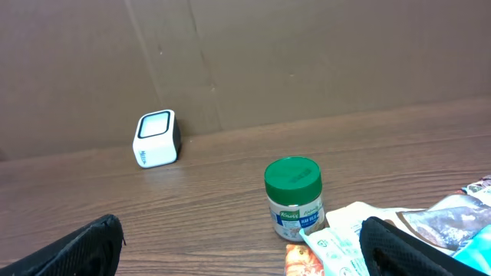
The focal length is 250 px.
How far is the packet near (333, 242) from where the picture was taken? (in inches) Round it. 9 inches
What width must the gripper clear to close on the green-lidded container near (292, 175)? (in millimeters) 56 millimeters
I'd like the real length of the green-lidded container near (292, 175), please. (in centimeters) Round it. 10 centimeters
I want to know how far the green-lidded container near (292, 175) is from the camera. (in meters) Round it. 0.28 meters
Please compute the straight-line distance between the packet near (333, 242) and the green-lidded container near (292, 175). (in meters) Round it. 0.08 meters
